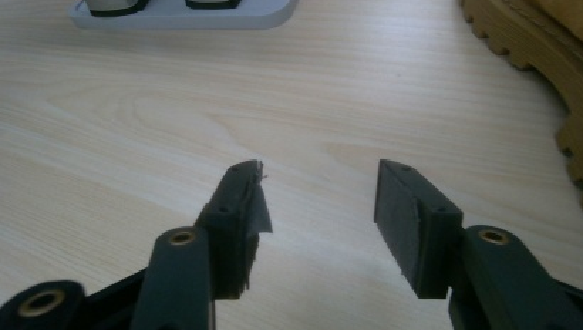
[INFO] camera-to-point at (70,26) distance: 32 cm
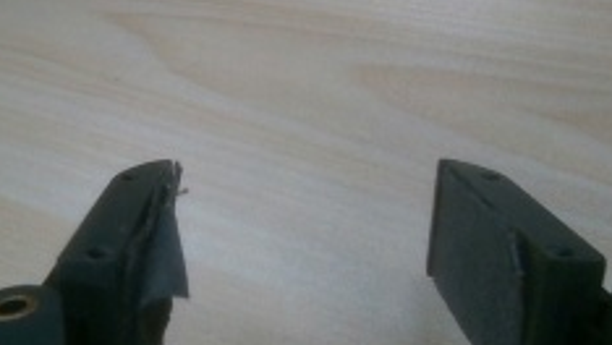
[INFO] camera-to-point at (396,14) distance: 17 cm
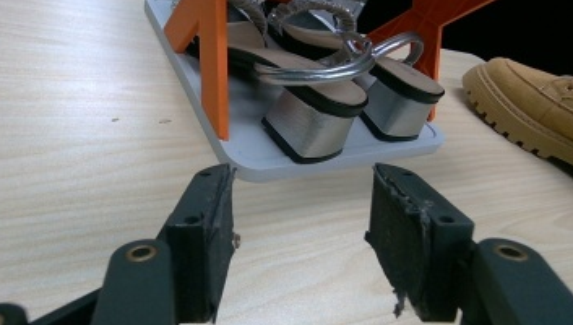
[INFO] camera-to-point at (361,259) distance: 22 cm
